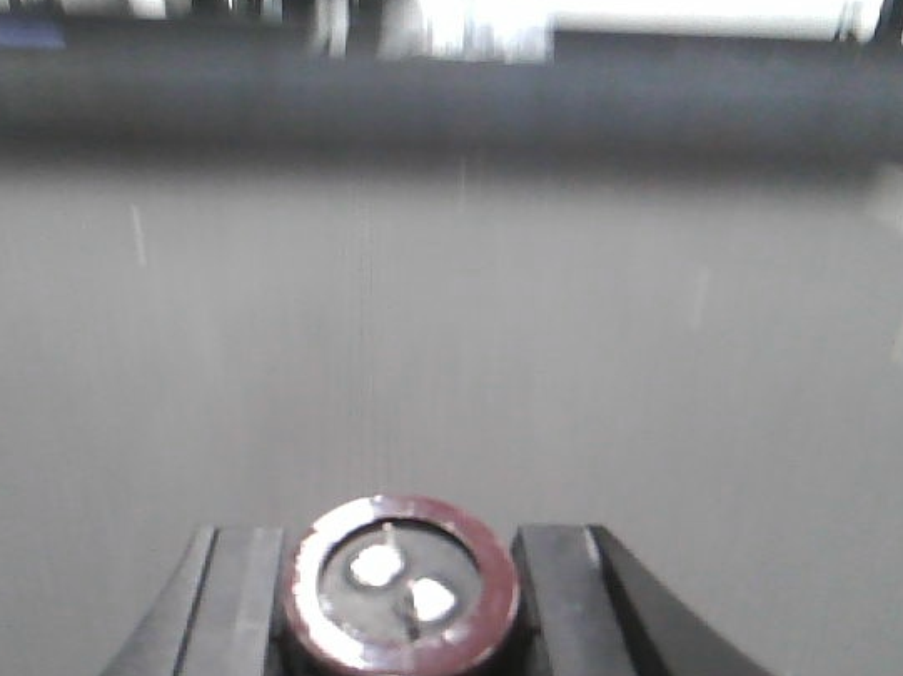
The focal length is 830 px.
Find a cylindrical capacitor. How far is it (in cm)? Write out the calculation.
Position in the image: (398, 588)
Edge pixels: (289, 642), (506, 642)
Size in the image = 506 − 289 = 217 px
Physical size ≈ 2.4 cm
Depth = focal length × physical size / size in the image = 830 × 2.4 / 217 = 9.2 cm
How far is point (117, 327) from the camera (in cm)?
37.4
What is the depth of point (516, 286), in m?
0.438
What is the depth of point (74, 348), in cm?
35.7
